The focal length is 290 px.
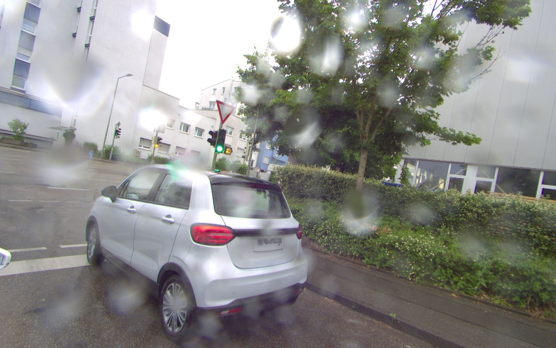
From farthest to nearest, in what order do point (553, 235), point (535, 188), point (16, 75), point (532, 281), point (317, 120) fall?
point (16, 75) → point (535, 188) → point (317, 120) → point (553, 235) → point (532, 281)

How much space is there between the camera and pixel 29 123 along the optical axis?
30.0m

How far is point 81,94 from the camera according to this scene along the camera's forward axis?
29.0 metres

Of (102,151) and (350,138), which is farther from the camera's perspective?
(102,151)

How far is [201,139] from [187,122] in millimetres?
3310

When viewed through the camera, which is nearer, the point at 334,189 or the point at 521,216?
the point at 521,216

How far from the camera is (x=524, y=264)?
15.2 feet

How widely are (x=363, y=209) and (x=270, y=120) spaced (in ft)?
30.1

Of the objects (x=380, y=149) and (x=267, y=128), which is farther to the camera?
(x=267, y=128)

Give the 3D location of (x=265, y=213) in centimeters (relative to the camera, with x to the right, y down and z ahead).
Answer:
(-17, 37, 346)

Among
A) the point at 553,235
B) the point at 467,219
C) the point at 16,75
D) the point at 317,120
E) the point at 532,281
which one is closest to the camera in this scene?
the point at 532,281

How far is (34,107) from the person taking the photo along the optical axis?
30.0m

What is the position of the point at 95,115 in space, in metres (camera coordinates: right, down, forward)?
(-19.44, -6.70, 30.15)

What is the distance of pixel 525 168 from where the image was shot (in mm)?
13020

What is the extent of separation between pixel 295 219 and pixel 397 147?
6126 mm

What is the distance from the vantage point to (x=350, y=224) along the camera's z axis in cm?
681

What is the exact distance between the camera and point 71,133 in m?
27.9

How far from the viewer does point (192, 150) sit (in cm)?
4191

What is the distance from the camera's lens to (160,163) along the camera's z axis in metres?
33.7

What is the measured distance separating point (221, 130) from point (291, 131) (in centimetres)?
3101

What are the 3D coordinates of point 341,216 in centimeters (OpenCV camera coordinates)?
(169, 89, 770)

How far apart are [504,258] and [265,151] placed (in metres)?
50.2

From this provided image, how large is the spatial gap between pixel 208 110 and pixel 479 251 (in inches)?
1758
